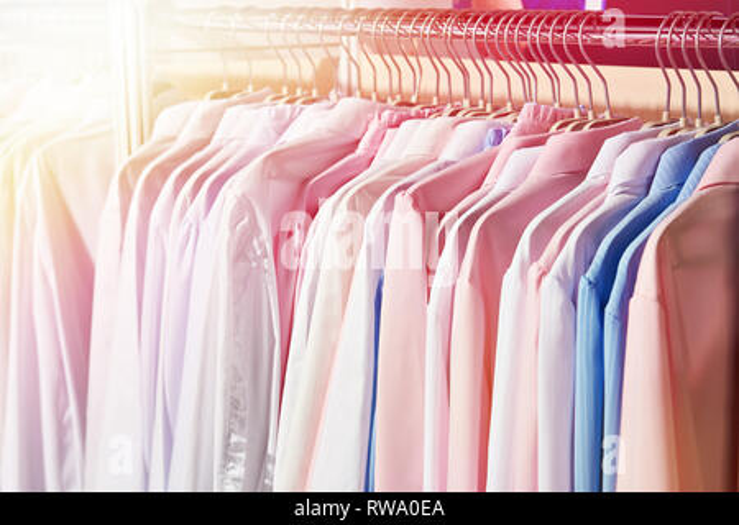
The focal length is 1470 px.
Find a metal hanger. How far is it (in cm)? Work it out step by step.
Location: (680, 82)
Opposite edges: (675, 13), (680, 132)
Span in the image = sqrt((680 - 675)**2 + (132 - 13)**2) = 119 px
Physical span ~ 19.2 cm
Depth = focal length * physical span / span in the image = 1470 * 19.2 / 119 = 237.2 cm
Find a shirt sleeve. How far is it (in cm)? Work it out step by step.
Location: (555, 386)
Opposite edges: (555, 278), (555, 491)
Span in the image = 491 - 278 = 213 px
Physical span ~ 28.4 cm
Depth = focal length * physical span / span in the image = 1470 * 28.4 / 213 = 196.0 cm
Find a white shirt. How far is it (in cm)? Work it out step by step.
Location: (252, 312)
Opposite edges: (202, 489), (304, 115)
Span in the image = sqrt((304 - 202)**2 + (489 - 115)**2) = 388 px
Physical span ~ 59.3 cm
Depth = focal length * physical span / span in the image = 1470 * 59.3 / 388 = 224.7 cm
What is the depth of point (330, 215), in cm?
220.1
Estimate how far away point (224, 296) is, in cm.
222.8
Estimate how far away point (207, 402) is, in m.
2.262
